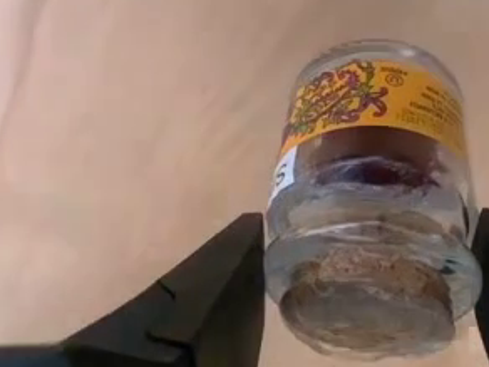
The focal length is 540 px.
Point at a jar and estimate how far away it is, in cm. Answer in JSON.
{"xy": [369, 262], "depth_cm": 8.1}
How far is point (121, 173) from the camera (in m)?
0.185
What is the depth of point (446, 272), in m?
0.083
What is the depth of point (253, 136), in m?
0.183
